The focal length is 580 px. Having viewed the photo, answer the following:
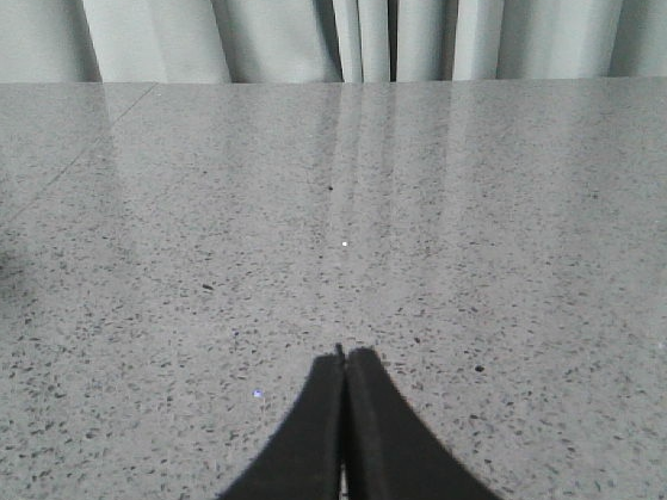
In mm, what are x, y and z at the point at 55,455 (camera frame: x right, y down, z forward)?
(-89, 66, 193)

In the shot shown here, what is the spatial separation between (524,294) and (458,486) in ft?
0.680

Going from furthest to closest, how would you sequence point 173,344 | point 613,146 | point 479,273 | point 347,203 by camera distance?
point 613,146, point 347,203, point 479,273, point 173,344

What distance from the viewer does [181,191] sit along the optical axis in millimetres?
367

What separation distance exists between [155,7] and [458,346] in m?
0.479

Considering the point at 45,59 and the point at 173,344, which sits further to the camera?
the point at 45,59

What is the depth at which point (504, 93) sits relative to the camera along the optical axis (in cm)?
53.3

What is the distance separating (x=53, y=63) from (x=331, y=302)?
1.613ft

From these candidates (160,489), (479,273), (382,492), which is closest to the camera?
(382,492)

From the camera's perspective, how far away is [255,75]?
24.93 inches

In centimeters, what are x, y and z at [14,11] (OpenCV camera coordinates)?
(-30.8, -23.1, 57.3)

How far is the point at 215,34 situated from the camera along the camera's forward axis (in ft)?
1.948

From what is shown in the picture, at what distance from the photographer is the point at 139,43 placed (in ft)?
1.915

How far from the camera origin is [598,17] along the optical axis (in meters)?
0.586

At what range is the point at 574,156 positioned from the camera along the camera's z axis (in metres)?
0.404

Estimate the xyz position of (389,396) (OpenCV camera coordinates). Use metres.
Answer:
(0.009, 0.023, 0.093)

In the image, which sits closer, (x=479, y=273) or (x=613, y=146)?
(x=479, y=273)

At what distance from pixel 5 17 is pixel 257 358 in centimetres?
52.3

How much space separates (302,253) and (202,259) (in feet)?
0.165

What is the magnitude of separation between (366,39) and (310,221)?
13.13 inches

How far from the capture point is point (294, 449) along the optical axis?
8.0 centimetres

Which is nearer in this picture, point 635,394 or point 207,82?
point 635,394

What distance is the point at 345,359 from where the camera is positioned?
0.111 m
